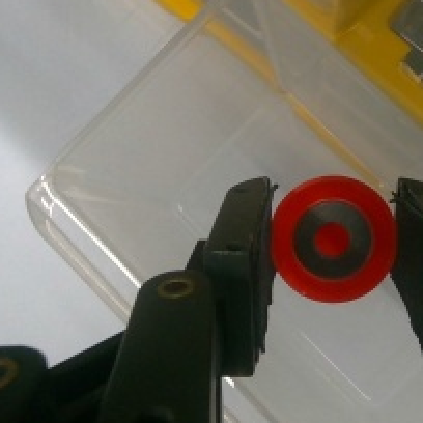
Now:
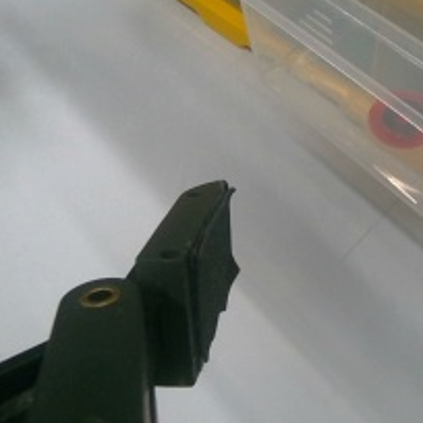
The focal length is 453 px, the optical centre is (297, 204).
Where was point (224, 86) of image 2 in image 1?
[155, 73]
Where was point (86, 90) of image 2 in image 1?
out of view
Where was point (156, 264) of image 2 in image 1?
on the gripper
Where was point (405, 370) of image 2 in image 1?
[350, 400]
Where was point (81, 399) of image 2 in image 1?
on the gripper
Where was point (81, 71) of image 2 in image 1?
out of view
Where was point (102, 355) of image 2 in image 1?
on the gripper
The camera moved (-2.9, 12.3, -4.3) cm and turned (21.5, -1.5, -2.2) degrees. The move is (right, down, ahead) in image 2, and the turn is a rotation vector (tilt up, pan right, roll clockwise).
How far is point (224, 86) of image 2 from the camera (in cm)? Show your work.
Same point in image 1: (155, 73)
Lens distortion: small
Corrected for the turn = (155, 73) rotated by (-21.5, 1.5, 2.2) degrees = (175, 242)
Disparity in y = 242 − 86 = 156 px
Pixels from centre = 242 − 204 = 38 px
Depth = (focal length × move down − pixels from centre × move ahead) / disparity = (453 × 12.3 − 38 × (-4.3)) / 156 = (5571.9 − (-163.4)) / 156 = 5735.3 / 156 = 36.8 cm
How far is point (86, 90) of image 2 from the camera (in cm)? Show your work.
Same point in image 1: out of view, so can't triangulate
Depth by eye ≈ 36.9 cm
